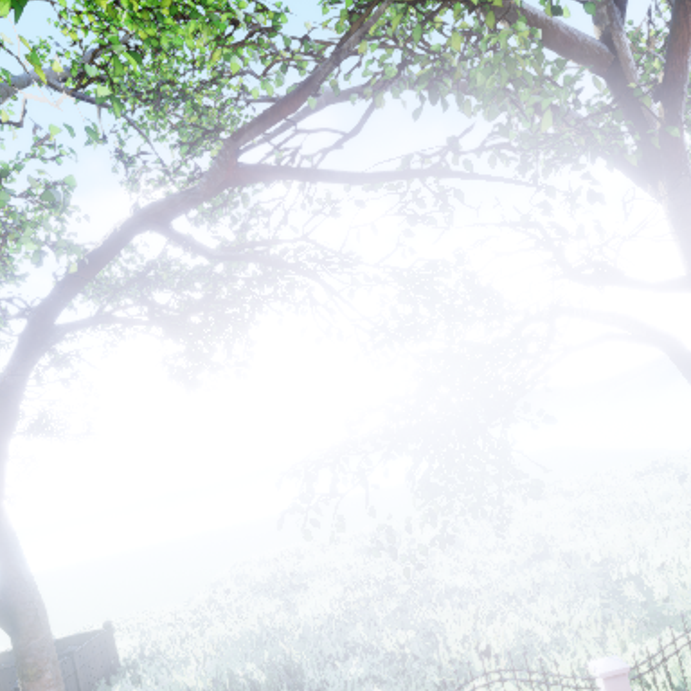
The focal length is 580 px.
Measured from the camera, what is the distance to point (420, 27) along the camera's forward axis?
4.81 m

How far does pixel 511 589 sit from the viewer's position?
1898cm

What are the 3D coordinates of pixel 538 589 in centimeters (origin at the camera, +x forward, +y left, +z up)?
(1833, -653, -825)

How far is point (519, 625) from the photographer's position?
570 inches

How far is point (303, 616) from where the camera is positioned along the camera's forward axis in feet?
67.8

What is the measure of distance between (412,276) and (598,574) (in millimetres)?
17264

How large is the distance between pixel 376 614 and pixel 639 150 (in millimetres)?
17881

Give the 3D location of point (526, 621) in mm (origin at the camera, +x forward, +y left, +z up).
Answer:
(15339, -5137, -7857)

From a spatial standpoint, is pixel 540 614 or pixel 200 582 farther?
pixel 200 582

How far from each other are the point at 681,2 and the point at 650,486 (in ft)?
101

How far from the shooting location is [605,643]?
520 inches

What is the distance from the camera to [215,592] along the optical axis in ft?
98.3

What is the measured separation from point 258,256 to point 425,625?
1553cm

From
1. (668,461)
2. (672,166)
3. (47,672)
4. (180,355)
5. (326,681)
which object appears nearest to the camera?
(672,166)

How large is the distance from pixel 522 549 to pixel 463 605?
22.7ft

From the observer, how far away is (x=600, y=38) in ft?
24.8

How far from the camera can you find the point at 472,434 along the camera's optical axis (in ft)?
24.1

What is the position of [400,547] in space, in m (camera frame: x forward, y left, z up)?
(30.68, -3.08, -11.31)

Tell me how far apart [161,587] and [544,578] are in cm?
3048

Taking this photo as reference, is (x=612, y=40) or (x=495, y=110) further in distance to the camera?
(x=612, y=40)

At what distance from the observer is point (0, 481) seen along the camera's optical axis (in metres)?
7.38

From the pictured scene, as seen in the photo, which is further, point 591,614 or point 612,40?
point 591,614

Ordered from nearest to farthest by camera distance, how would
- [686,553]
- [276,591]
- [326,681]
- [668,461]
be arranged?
[326,681] < [686,553] < [276,591] < [668,461]
